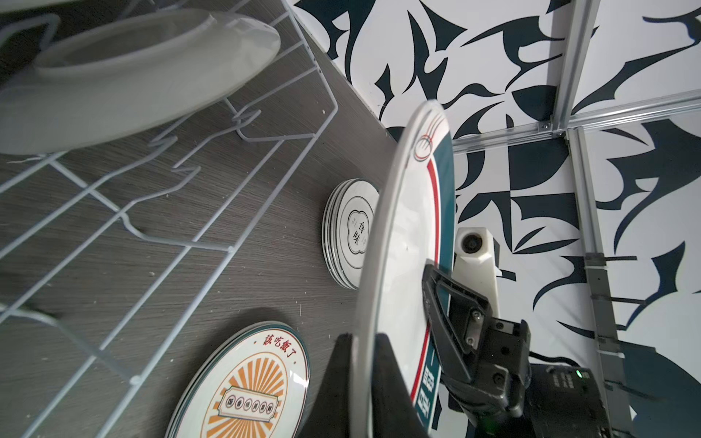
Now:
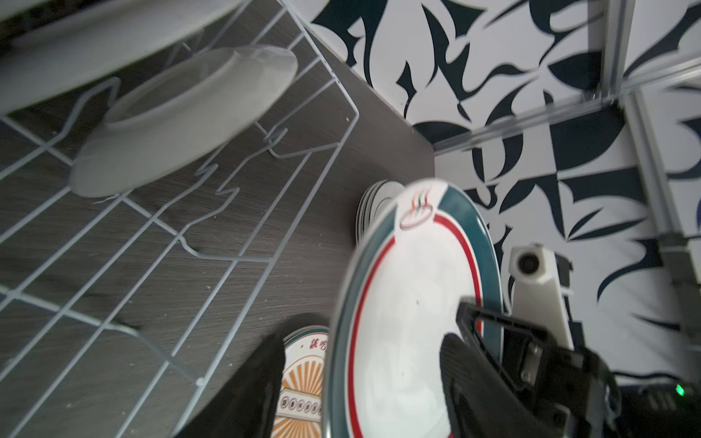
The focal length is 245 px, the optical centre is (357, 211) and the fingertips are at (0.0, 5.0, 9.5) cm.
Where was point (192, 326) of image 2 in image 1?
[129, 316]
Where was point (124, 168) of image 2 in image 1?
[57, 123]
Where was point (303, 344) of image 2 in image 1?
[257, 340]
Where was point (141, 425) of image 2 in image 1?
[52, 429]
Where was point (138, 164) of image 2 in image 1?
[77, 122]
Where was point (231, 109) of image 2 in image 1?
[199, 77]
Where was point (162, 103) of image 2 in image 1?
[114, 57]
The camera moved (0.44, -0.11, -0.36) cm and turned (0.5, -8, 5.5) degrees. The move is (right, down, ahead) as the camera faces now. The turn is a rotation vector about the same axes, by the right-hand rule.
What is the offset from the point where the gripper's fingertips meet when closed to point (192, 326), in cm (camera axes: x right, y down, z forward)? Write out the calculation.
Match in image 1: (129, 316)
Lens distortion: small
Without the rotation = (129, 316) rotated by (-0.5, 8, -5.5) degrees = (195, 325)
Disparity in x = 195 − 192 = 3 px, too small to triangulate
Estimated depth ≈ 21.9 cm
Right of the camera ≈ -14.8 cm
Down from the camera ≈ 9.7 cm
Offset = (right, down, depth) − fingertips = (-14.8, 9.7, 21.9) − (0.0, 5.0, 9.5) = (-14.8, 4.7, 12.4) cm
Would closing now pinch that exact spot? no
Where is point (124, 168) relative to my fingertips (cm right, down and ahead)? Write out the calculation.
Match in image 1: (57, 123)
Lens distortion: small
Without the rotation = (57, 123) rotated by (-0.5, 8, -5.5) degrees = (125, 161)
Disparity in y = 161 − 168 = -7 px, too small to triangulate
Estimated depth ≈ 13.7 cm
Right of the camera ≈ -13.1 cm
Down from the camera ≈ -2.2 cm
Offset = (right, down, depth) − fingertips = (-13.1, -2.2, 13.7) − (0.0, 5.0, 9.5) = (-13.1, -7.2, 4.2) cm
Would closing now pinch that exact spot? no
